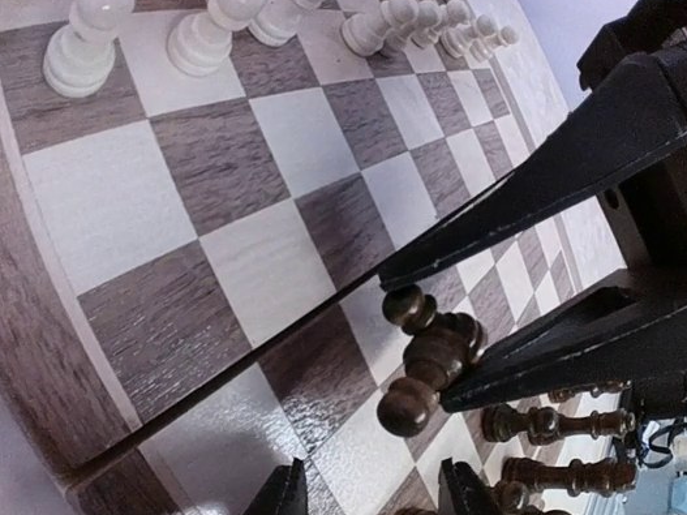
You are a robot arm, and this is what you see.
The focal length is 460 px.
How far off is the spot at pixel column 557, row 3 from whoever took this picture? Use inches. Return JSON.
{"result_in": 19.0}
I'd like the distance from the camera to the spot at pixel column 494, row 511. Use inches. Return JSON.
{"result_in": 2.7}
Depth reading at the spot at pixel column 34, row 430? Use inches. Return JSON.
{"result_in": 2.6}
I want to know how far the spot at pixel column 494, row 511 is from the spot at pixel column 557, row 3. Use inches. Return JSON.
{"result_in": 23.8}
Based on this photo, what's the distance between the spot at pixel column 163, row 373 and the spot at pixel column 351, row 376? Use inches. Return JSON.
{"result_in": 2.1}
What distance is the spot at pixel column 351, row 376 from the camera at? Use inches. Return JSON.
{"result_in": 4.8}
